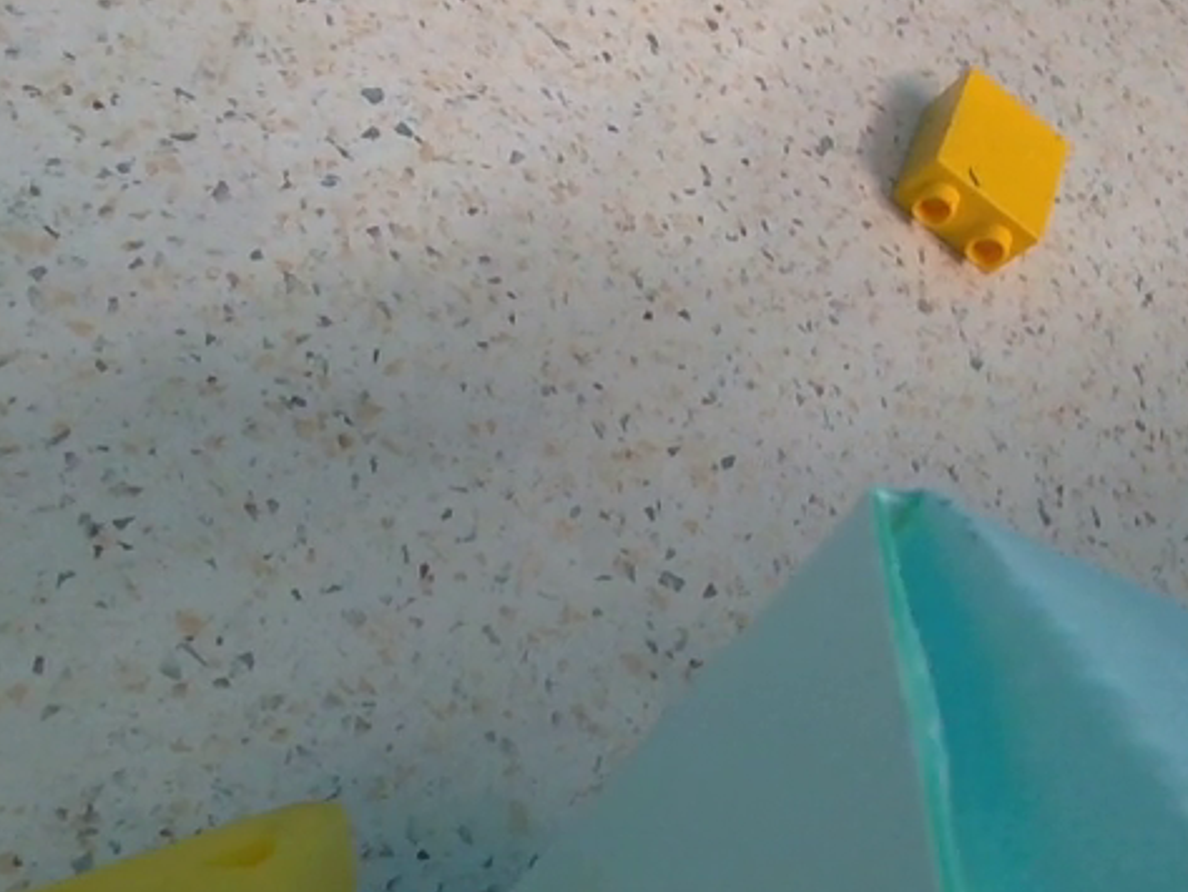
More than 9.4 centimeters wide: is that true of the small yellow plastic block? Answer yes or no.
no
How much distance separates the camera from the small yellow plastic block in centimeters?
22.1 centimeters
